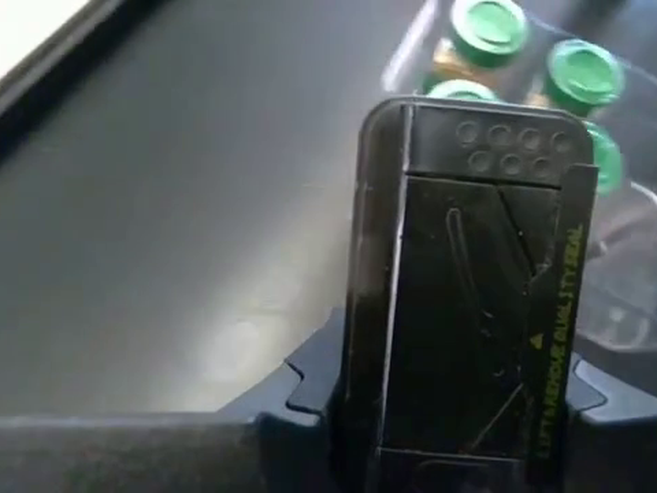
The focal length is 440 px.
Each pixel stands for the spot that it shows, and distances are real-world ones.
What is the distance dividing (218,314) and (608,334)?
27.2cm

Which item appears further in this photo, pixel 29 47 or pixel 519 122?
pixel 29 47

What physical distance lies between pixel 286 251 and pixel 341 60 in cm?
17.1

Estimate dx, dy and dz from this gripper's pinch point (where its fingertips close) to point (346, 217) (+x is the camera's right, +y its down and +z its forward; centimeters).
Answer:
(-0.7, -4.1, 21.2)

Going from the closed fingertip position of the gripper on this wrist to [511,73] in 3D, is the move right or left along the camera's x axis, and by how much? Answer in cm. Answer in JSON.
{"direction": "right", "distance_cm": 8.7}

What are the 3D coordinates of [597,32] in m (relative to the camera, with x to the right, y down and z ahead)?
(0.260, -0.208, 0.404)

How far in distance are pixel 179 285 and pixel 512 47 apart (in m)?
0.246

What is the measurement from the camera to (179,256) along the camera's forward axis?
30.2 cm

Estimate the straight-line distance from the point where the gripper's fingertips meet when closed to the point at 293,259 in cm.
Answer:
20.4

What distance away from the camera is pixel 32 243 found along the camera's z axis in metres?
0.298

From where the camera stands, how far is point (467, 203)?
0.053m

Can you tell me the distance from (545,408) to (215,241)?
0.887 ft

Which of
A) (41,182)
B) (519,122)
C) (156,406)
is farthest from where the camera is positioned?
(41,182)

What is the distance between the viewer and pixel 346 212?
1.054ft

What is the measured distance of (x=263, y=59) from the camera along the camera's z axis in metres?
0.361

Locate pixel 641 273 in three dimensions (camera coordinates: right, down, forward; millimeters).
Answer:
(242, 21, 319)

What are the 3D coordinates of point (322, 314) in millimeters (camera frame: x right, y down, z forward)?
(-3, 45, 295)

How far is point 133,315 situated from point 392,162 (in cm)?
27.1

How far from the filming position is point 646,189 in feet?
1.120

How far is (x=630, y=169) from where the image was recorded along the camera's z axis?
33.8cm

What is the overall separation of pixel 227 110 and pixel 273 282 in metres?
0.139

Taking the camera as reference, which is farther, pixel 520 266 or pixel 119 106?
pixel 119 106

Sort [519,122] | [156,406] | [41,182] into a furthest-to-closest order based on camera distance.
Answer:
[41,182]
[156,406]
[519,122]

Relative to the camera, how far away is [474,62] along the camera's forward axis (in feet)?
0.802

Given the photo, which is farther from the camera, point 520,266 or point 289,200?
point 289,200

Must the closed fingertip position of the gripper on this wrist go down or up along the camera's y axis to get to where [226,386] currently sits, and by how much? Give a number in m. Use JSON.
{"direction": "down", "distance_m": 0.065}

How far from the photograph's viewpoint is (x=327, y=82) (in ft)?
1.177
